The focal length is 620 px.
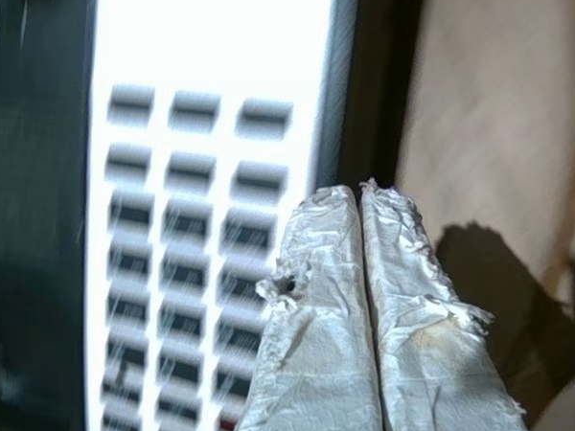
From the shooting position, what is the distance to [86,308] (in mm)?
205

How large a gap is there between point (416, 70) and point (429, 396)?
14.4 centimetres

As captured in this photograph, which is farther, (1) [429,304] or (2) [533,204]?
(2) [533,204]

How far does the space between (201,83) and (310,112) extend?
34 millimetres

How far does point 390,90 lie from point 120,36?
86 mm

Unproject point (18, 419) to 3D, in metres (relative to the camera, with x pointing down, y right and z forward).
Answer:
(0.078, -0.102, 0.234)

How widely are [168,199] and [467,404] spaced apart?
126 mm

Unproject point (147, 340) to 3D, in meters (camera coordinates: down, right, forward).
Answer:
(0.040, -0.044, 0.195)

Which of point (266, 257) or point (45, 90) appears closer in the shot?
point (266, 257)

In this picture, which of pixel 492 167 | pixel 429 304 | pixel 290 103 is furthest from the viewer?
pixel 492 167

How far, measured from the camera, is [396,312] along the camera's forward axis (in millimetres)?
90

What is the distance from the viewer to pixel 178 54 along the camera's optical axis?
0.180 metres

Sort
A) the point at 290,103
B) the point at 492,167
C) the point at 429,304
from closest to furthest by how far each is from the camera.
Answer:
1. the point at 429,304
2. the point at 290,103
3. the point at 492,167

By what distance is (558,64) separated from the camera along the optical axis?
18.2 centimetres

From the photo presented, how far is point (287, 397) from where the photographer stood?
0.079 metres

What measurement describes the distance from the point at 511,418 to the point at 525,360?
11.3 centimetres

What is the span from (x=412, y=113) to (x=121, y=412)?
0.137 meters

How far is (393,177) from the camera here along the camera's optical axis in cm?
20.4

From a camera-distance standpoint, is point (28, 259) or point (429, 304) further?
point (28, 259)

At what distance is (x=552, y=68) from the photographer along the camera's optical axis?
0.183 m

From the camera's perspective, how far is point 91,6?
19.2cm

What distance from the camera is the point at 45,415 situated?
231 mm

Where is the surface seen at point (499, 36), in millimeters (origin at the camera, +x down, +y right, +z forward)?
(-55, 65, 190)
